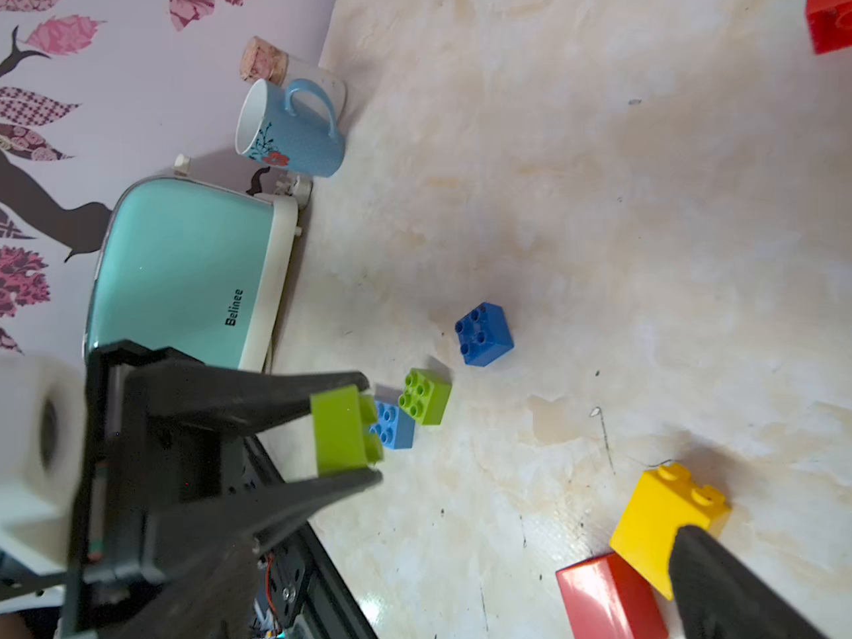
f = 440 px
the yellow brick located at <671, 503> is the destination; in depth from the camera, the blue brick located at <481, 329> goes closer
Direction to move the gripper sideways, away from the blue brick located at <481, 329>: left.
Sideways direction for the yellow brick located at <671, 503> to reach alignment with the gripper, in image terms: left.
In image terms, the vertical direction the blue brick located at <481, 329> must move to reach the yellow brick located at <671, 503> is down.
